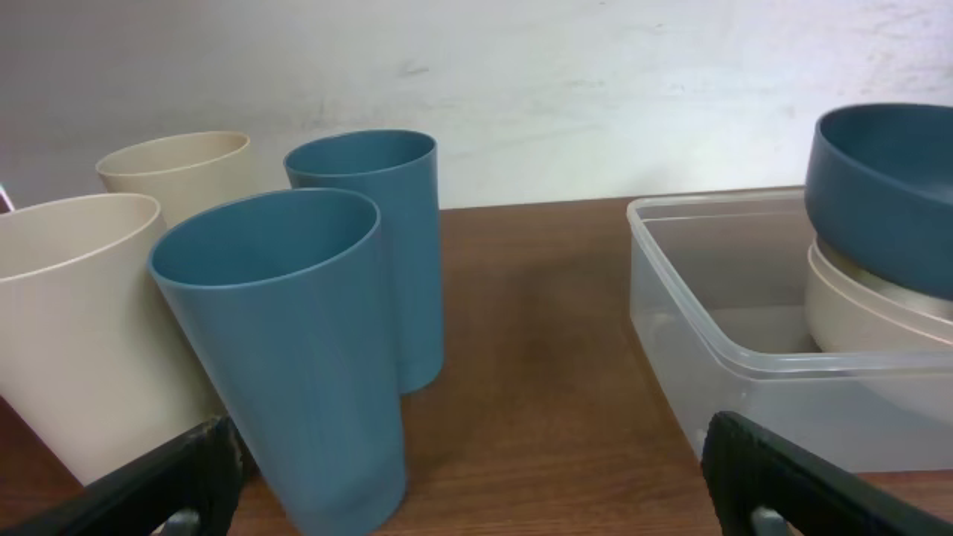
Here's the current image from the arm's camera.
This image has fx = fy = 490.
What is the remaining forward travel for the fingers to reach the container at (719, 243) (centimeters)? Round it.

28 centimetres

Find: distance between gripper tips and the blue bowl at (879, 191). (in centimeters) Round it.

26 centimetres

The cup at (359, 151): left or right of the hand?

left

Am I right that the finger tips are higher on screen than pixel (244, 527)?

yes

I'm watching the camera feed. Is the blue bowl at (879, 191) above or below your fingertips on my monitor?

above

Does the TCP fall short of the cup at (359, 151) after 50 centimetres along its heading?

no

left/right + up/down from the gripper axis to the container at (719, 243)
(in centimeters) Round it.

right 19 centimetres; down 8 centimetres

